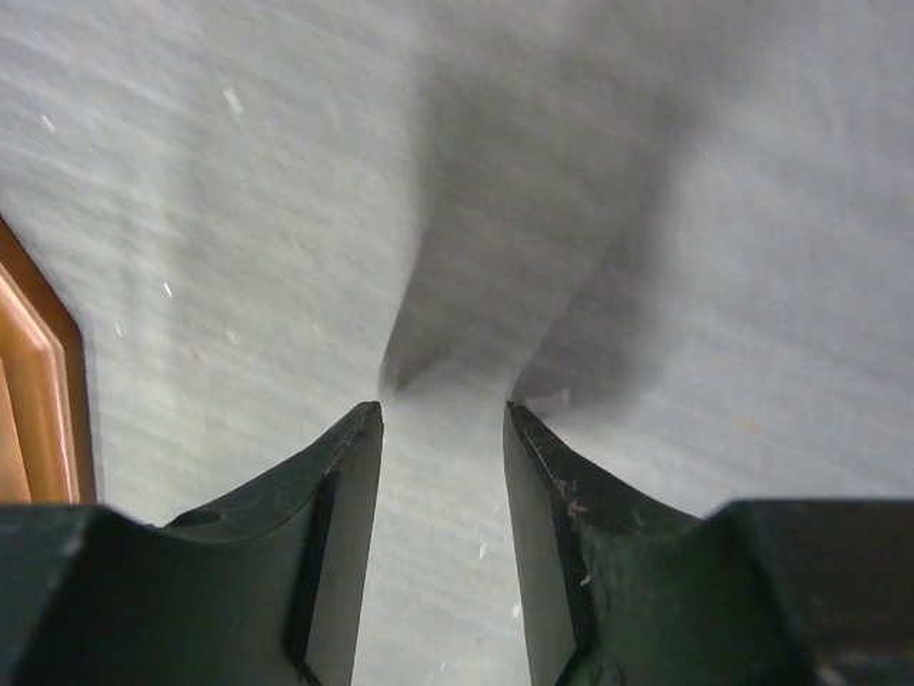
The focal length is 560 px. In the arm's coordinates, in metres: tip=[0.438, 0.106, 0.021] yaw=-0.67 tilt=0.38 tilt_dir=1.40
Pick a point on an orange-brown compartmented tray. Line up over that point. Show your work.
Orange-brown compartmented tray: pixel (46, 442)
Going straight down, the gripper lands at: (445, 404)
Offset right in the image ≈ -0.131 m
Offset up in the image ≈ -0.026 m
Image right, in the arm's axes = (cos(yaw), sin(yaw)) = (cos(-0.67), sin(-0.67)) = (0.784, -0.621)
Image up, in the arm's axes = (-sin(yaw), cos(yaw)) = (0.621, 0.784)
Move = offset right × image right + offset up × image up = -0.131 × (0.784, -0.621) + (-0.026) × (0.621, 0.784) = (-0.119, 0.061) m
Target = tip + move = (0.438, 0.106) + (-0.119, 0.061) = (0.319, 0.167) m
Length of the move = √((-0.119)² + 0.061²) = 0.134 m
Lined up already (within 0.02 m)? 0.134 ≥ 0.02, so no
